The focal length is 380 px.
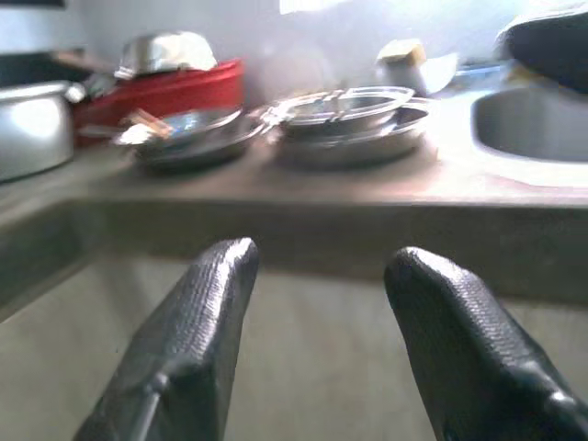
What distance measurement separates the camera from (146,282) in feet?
1.60

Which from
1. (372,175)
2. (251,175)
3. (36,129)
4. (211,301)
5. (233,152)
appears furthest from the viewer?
(36,129)

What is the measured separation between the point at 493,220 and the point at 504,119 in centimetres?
45.8

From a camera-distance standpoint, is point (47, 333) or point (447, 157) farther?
point (47, 333)

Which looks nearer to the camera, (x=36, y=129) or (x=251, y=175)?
(x=251, y=175)

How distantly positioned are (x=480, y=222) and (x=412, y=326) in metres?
0.21

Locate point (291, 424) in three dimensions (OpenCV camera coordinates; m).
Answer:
(-0.007, 0.287, 0.521)

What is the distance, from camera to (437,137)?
41.9 centimetres

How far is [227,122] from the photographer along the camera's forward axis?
17.38 inches

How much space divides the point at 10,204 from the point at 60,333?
0.17 meters

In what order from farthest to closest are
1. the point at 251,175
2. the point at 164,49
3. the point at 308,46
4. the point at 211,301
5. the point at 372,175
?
the point at 308,46, the point at 164,49, the point at 251,175, the point at 372,175, the point at 211,301

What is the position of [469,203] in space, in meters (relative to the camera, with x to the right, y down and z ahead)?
(0.122, -0.012, 0.262)

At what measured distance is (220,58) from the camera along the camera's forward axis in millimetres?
899

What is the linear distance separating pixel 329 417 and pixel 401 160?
339 millimetres

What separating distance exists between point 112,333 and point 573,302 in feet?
1.68

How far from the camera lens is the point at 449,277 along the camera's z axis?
0.248 feet

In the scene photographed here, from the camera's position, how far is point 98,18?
97.4 centimetres

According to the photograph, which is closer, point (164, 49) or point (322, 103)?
point (322, 103)

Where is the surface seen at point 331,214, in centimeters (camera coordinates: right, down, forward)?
(2.8, -0.5, 30.9)

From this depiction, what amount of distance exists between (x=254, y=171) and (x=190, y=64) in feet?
1.37

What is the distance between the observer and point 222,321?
65 mm

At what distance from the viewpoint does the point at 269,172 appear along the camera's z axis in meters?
0.40

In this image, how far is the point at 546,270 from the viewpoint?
0.26m
